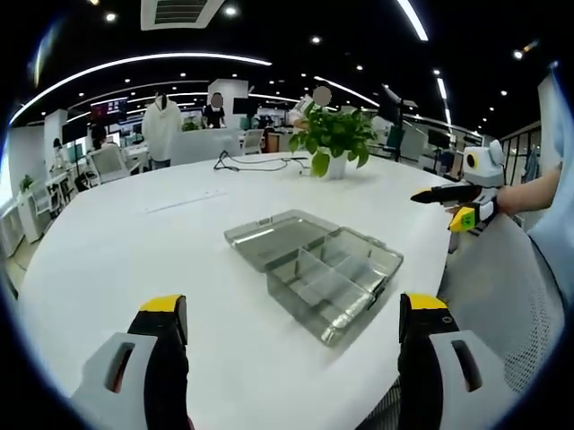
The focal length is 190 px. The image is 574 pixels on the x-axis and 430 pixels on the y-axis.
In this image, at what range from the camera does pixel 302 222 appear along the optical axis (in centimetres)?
35.8

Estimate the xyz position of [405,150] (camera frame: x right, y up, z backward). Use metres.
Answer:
(3.228, 1.805, -4.433)

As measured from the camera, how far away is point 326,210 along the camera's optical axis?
0.470m

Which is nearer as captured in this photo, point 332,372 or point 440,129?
point 332,372

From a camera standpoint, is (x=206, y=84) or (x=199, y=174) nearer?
(x=199, y=174)

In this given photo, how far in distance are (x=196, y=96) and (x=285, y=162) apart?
5.904 m

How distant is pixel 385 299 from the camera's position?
0.219 m

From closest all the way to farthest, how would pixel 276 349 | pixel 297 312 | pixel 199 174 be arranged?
1. pixel 276 349
2. pixel 297 312
3. pixel 199 174

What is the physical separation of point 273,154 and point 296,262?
1.113 metres

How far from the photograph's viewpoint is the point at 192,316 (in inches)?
7.00

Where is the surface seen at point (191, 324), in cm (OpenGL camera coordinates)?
(-11.5, -12.7, -16.8)

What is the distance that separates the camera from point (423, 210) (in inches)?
20.63

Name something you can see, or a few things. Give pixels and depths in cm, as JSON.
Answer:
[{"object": "box", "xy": [332, 279], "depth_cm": 20.5}]

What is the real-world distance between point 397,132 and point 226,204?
1.960 metres

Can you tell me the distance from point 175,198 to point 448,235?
793mm

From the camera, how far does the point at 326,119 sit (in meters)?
0.661

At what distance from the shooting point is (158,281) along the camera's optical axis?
8.40 inches

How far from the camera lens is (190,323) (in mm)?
169
